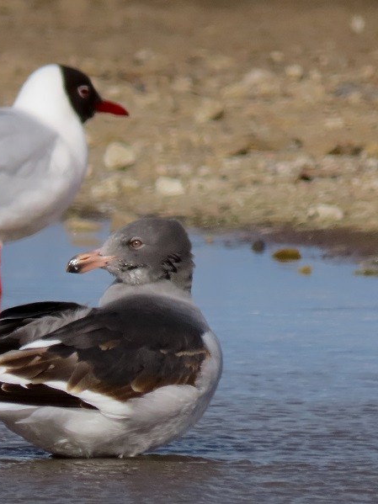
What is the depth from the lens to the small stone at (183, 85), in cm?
1370.3
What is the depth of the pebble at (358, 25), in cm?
1737.5
